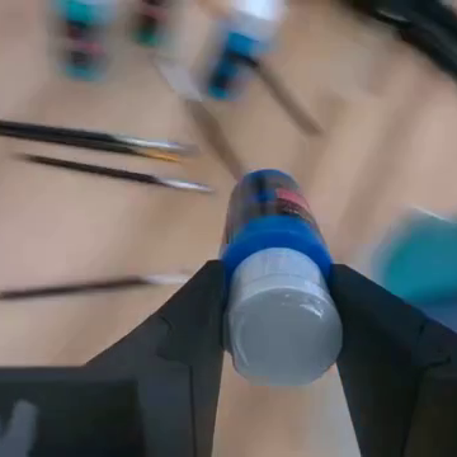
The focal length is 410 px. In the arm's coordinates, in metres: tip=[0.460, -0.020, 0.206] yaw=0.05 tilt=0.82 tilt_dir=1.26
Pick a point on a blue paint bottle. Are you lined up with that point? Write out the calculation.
Blue paint bottle: at (274, 235)
Going straight down, the gripper lands at: (285, 300)
Gap right in the picture ≈ -0.007 m
Gap up in the picture ≈ 0.013 m
Picture right, in the arm's axes = (cos(yaw), sin(yaw)) = (cos(0.05), sin(0.05)) = (0.999, 0.050)
Picture up, in the arm's axes = (-sin(yaw), cos(yaw)) = (-0.050, 0.999)
Move = gap right × picture right + gap up × picture up = -0.007 × (0.999, 0.050) + 0.013 × (-0.050, 0.999) = (-0.008, 0.013) m
Target = tip + move = (0.460, -0.020) + (-0.008, 0.013) = (0.452, -0.007) m
Distance to move = √((-0.008)² + 0.013²) = 0.015 m
Lined up (within 0.02 m)? 0.015 < 0.02, so yes
